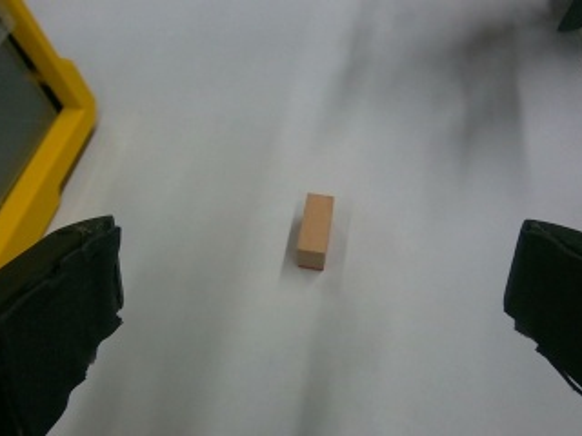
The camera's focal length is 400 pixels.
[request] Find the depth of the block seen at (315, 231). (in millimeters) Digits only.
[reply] 207
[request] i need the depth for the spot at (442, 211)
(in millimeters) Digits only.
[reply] 241
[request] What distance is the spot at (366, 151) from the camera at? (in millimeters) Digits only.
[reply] 265
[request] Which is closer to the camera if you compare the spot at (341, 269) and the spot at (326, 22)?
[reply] spot at (341, 269)
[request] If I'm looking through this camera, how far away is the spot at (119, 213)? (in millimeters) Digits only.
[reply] 245
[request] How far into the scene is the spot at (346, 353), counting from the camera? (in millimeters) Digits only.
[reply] 201
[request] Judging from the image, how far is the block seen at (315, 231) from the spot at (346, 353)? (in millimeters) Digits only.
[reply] 64
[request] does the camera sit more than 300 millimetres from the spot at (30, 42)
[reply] no
